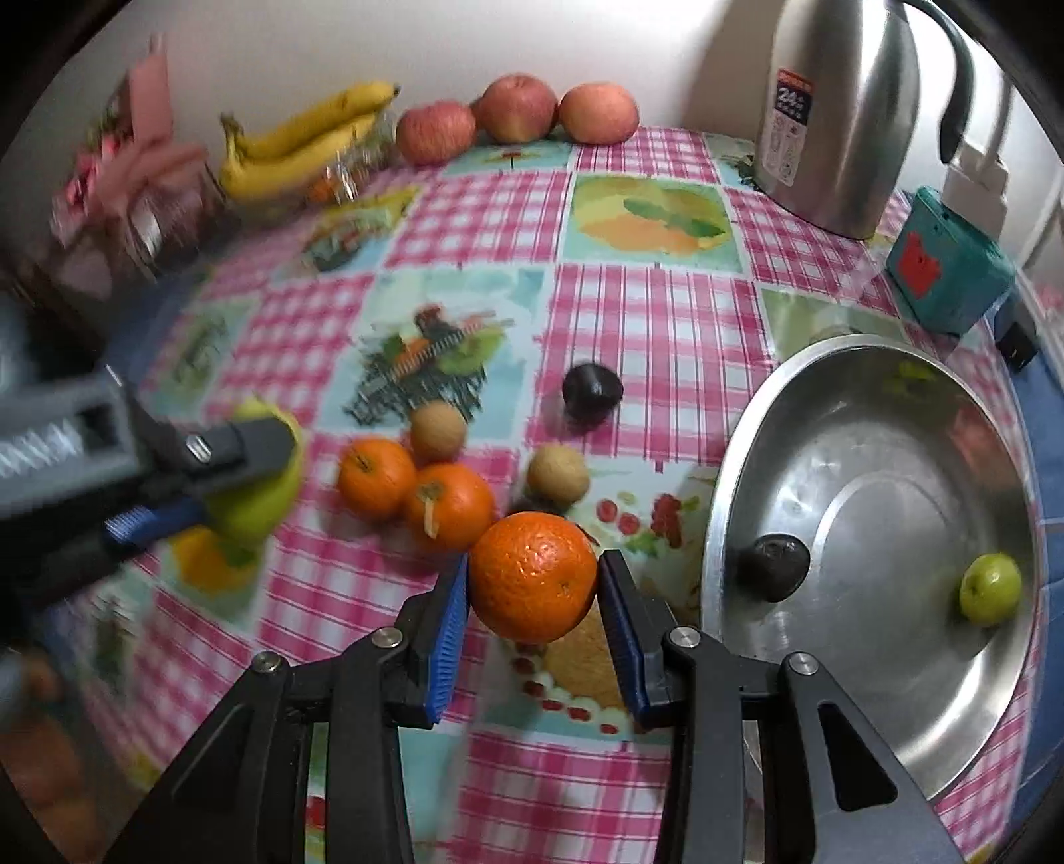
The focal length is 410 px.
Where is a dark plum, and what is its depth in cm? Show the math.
Location: (592, 391)
Endpoints: (566, 415), (611, 370)
Size in pixels = √((611 - 566)² + (415 - 370)²) = 64 px
Physical size ≈ 2.8 cm
Distance from the camera = focal length · physical size / size in pixels = 410 · 2.8 / 64 = 17.9 cm
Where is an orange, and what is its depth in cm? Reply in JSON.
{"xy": [532, 577], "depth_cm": 10.4}
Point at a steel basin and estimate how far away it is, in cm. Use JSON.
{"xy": [732, 466], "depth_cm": 13.4}
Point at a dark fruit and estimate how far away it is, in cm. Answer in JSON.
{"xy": [775, 567], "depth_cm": 13.0}
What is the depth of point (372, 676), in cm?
6.5
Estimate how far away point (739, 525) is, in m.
0.139
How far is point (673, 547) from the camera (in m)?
0.158
